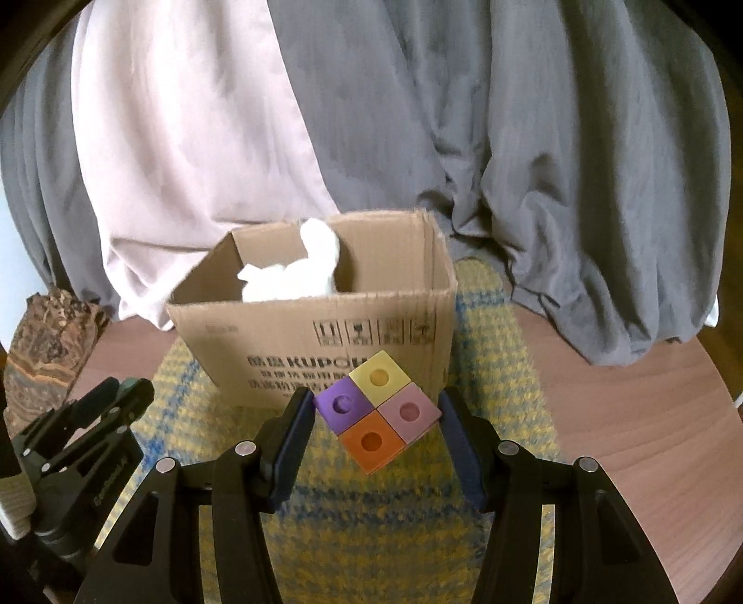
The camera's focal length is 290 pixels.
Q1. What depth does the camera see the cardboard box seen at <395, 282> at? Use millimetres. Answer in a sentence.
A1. From the viewpoint of this photo, the cardboard box seen at <395, 282> is 337 mm away.

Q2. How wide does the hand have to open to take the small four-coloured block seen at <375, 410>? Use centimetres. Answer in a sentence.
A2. A grasp on the small four-coloured block seen at <375, 410> requires a jaw opening of about 3.7 cm.

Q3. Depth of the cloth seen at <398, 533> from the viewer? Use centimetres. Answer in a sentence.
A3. The cloth seen at <398, 533> appears at a camera distance of 18.3 cm.

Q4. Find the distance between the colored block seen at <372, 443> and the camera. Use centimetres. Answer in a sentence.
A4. The distance from the camera to the colored block seen at <372, 443> is 10.4 cm.

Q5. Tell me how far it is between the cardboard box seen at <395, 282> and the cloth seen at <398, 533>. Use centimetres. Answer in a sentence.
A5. The segment joining the cardboard box seen at <395, 282> and the cloth seen at <398, 533> has a length of 26.6 cm.

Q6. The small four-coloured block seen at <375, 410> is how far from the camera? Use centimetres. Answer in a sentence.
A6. The depth of the small four-coloured block seen at <375, 410> is 11.1 cm.

